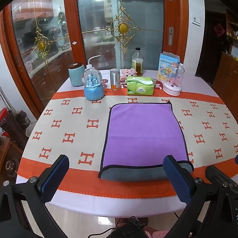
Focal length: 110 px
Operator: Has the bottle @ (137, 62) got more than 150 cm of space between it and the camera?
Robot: No.
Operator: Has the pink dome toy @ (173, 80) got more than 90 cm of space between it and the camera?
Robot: No.
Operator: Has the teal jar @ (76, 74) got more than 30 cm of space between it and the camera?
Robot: Yes.
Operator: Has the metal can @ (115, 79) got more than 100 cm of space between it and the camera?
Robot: No.
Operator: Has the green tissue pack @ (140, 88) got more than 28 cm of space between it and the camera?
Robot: Yes.
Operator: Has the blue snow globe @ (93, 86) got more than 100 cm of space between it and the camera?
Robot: No.
